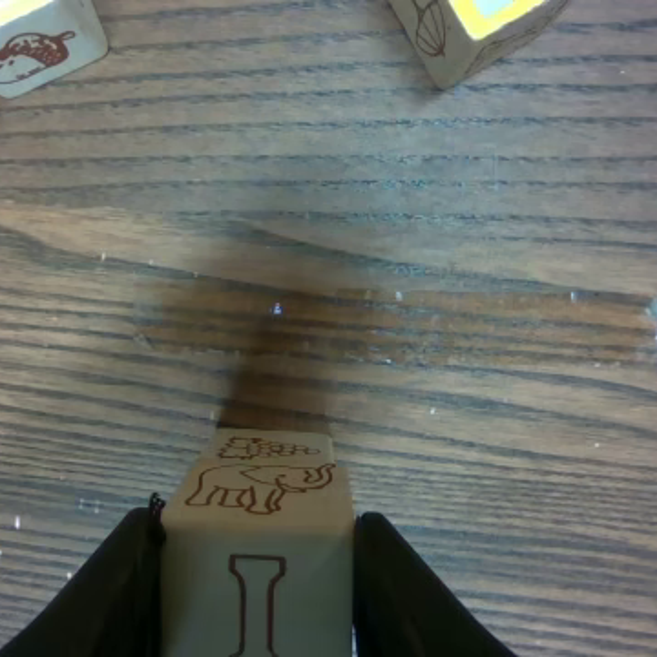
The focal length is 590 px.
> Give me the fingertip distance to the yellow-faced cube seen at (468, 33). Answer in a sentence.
From the fingertips, the distance to the yellow-faced cube seen at (468, 33) comes to 99 millimeters.
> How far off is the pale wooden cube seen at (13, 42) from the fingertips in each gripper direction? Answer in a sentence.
My fingers reach the pale wooden cube seen at (13, 42) once I move 56 millimeters to the left, 74 millimeters up and 67 millimeters forward.
